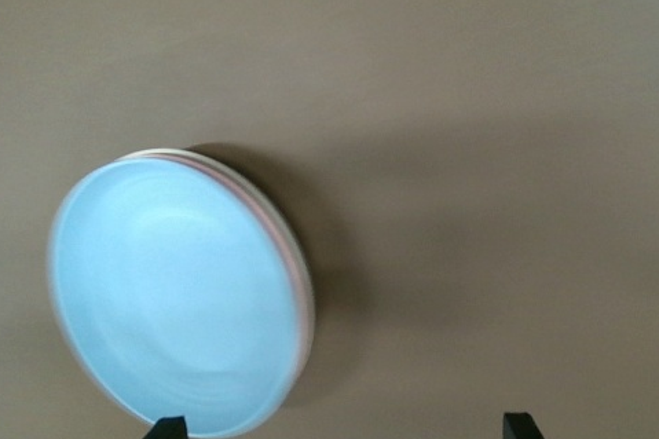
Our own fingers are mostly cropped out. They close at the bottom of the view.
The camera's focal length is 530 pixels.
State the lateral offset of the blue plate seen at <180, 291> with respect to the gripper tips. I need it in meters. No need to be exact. Left 0.13 metres
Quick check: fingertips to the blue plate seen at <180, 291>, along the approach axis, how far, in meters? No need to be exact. Approximately 0.20 metres
